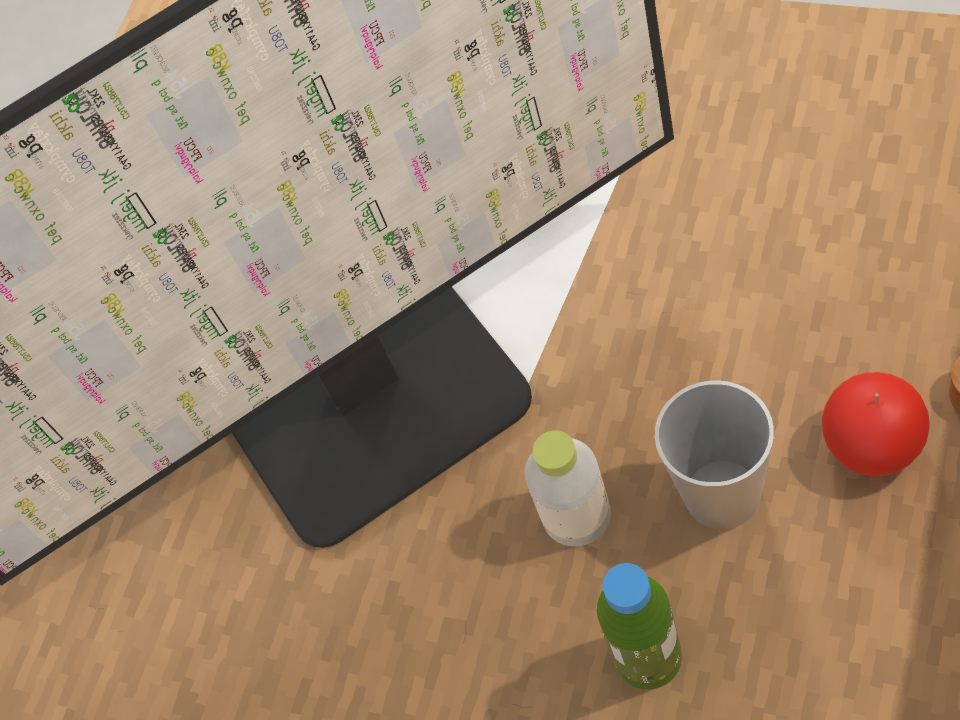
Width of the bottle at pixel (x=567, y=489) please.
Best guess: 5.1 cm.
